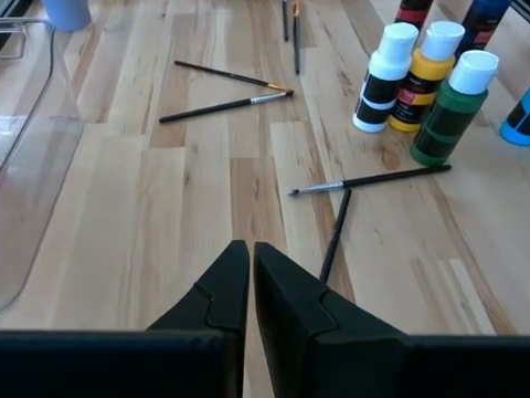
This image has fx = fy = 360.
1. Can I get the width of the white cap at column 474, row 73? I need it in inches. Tell me briefly.
Maybe 1.0 in.
